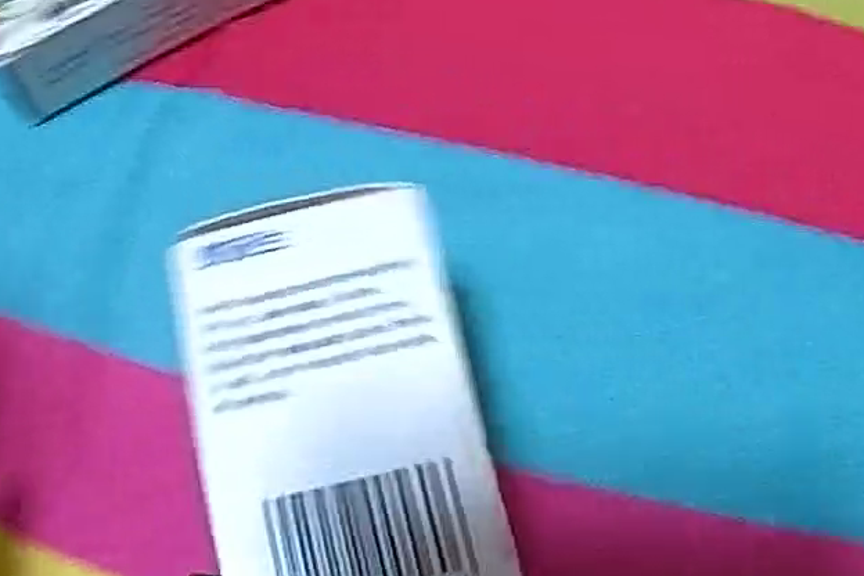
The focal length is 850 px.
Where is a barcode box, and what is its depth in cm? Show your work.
Position in the image: (351, 424)
Edges: (197, 463), (479, 399)
Size in pixels = √((479 - 197)² + (463 - 399)²) = 289 px
Actual size ≈ 4.0 cm
Depth = focal length · actual size / size in pixels = 850 · 4.0 / 289 = 11.8 cm
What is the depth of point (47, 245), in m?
0.17
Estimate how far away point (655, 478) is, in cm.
15.3
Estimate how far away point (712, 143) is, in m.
0.18
